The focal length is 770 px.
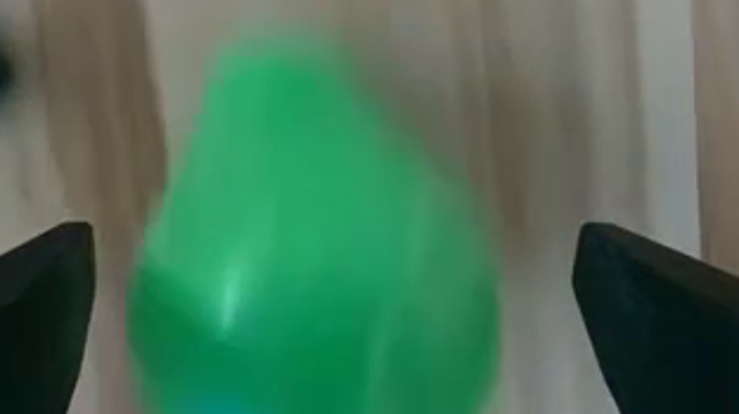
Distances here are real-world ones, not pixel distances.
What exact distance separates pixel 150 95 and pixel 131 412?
56 millimetres

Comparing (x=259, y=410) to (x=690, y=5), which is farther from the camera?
(x=690, y=5)

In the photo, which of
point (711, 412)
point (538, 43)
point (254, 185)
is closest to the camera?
point (711, 412)

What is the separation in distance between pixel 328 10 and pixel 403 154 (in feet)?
0.09

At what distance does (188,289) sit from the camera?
0.331 ft

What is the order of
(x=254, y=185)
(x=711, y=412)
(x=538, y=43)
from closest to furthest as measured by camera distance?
(x=711, y=412), (x=254, y=185), (x=538, y=43)

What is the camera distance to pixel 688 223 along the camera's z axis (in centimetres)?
14.0

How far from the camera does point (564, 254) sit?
0.454 ft

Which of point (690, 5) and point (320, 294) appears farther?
point (690, 5)

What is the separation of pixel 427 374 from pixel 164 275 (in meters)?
0.04

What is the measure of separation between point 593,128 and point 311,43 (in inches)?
1.95

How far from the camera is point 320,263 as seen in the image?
104 mm

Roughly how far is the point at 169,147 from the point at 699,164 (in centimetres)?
9.0

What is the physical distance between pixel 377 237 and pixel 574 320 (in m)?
0.05

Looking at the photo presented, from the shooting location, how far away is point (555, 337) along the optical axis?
0.468 feet

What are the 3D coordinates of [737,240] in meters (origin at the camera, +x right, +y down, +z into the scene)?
(0.063, 0.005, 0.142)

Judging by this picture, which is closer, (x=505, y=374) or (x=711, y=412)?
(x=711, y=412)

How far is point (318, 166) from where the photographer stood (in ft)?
0.36

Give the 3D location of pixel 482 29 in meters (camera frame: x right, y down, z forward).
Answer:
(0.018, -0.029, 0.125)

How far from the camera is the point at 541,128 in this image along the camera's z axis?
0.430 ft

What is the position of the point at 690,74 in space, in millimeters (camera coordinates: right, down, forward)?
(53, -22, 132)

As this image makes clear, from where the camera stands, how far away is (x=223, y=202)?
0.11 m

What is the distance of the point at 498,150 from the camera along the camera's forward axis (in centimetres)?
13.1
